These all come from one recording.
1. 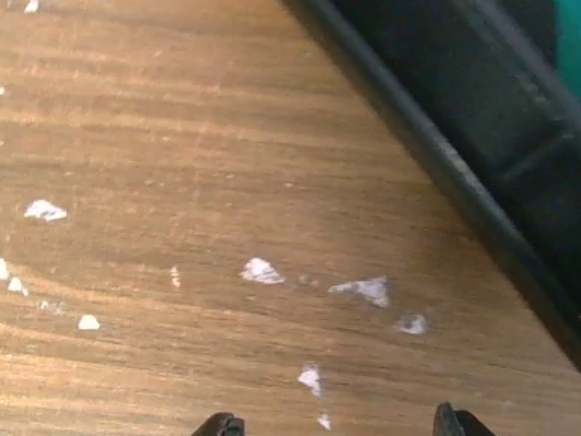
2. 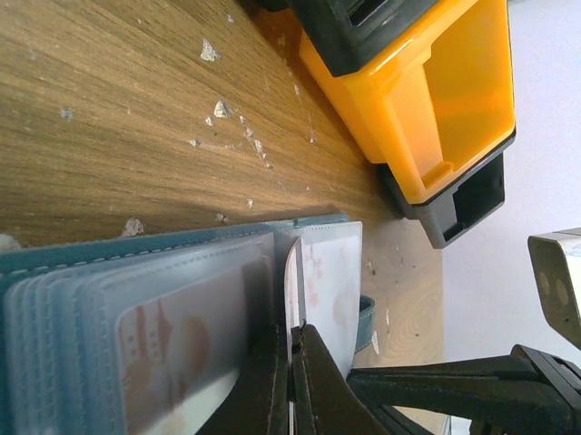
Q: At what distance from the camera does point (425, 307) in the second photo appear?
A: 41.9 cm
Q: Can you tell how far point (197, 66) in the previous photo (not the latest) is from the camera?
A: 14.0 cm
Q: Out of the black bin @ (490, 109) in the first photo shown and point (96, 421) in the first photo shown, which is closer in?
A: the black bin @ (490, 109) in the first photo shown
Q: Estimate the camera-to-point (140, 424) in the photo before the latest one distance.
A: 12.7 cm
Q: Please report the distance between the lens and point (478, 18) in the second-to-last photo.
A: 9.4 cm
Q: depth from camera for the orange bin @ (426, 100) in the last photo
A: 14.0 cm
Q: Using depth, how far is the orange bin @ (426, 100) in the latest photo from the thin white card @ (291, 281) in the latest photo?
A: 9.1 cm
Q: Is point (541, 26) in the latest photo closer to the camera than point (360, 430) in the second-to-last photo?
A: no
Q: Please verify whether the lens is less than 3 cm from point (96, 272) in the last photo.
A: no
